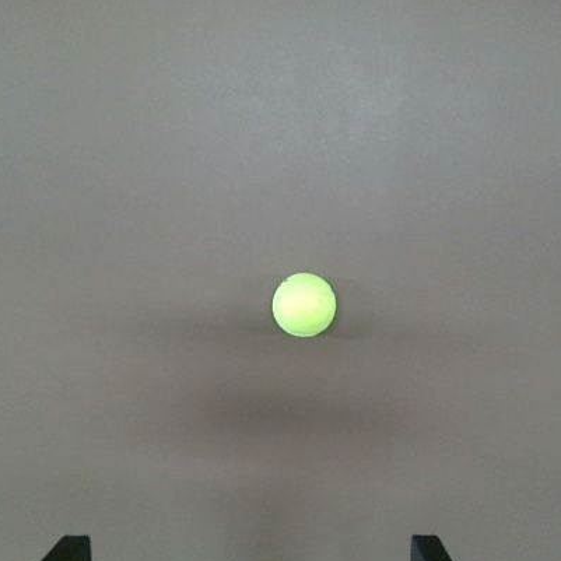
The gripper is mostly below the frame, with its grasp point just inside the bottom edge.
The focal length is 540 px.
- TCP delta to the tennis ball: 1.1 inches to the right, 2.4 inches up, 15.2 inches forward.
